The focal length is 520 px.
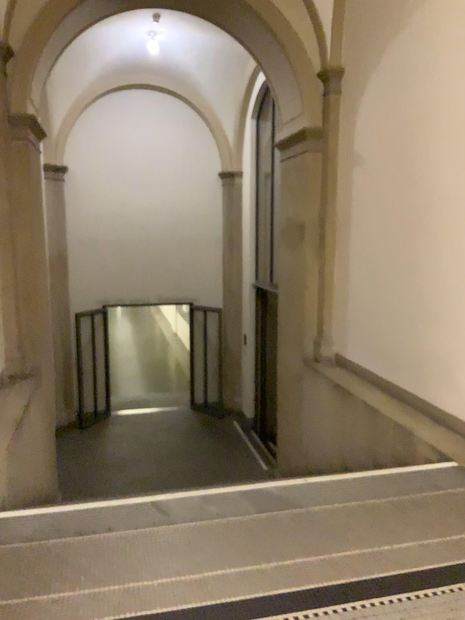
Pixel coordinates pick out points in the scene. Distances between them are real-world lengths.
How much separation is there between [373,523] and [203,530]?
0.87m

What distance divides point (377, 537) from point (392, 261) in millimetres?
2661

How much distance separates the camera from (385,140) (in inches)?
184

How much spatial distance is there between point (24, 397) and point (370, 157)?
12.4 feet

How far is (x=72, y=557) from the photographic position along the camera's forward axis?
238 cm

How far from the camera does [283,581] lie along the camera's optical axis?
7.25ft

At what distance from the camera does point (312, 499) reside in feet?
9.53

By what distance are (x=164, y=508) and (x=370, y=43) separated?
4478 mm

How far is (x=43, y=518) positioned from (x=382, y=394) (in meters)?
3.10

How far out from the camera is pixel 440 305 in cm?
392

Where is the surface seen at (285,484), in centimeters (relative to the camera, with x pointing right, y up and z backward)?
(31, -103, -304)

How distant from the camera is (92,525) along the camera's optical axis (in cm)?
262

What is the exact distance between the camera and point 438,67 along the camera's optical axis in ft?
12.7

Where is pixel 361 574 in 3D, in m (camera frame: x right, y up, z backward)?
(0.55, -1.15, -2.26)

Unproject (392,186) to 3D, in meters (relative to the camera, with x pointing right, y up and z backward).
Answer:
(1.39, 1.06, -4.56)

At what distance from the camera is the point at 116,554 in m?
2.39

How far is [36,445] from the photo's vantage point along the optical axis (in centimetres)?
414
